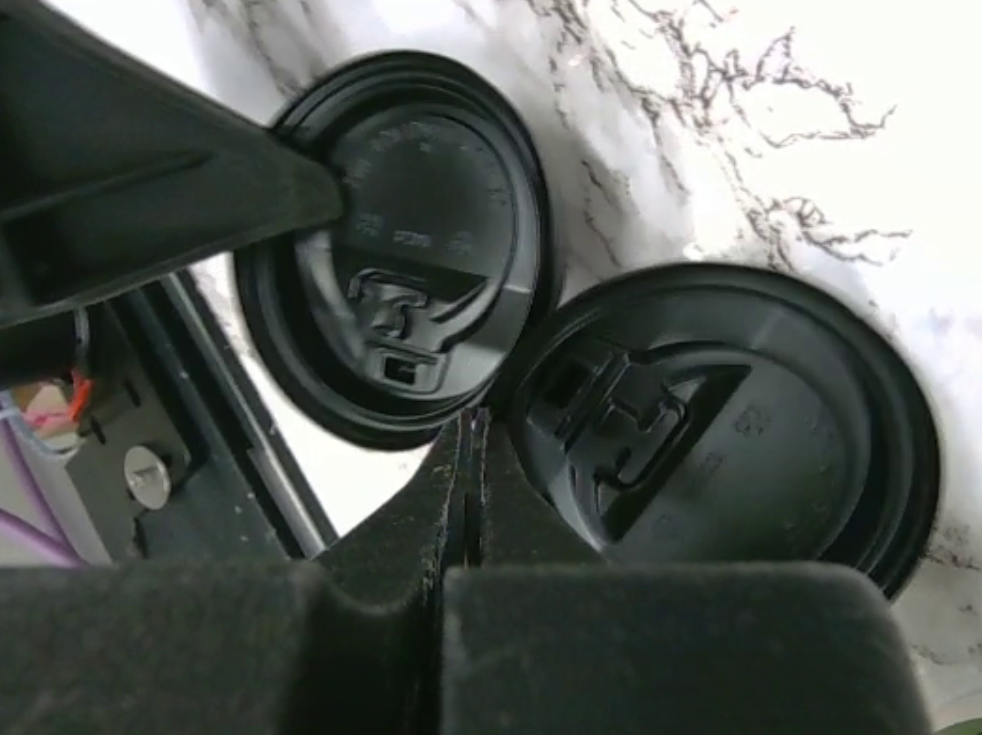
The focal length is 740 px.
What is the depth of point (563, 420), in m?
0.164
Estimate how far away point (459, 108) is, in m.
0.173
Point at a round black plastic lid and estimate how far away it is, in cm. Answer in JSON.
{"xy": [704, 410], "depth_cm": 16.1}
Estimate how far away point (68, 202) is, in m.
0.167
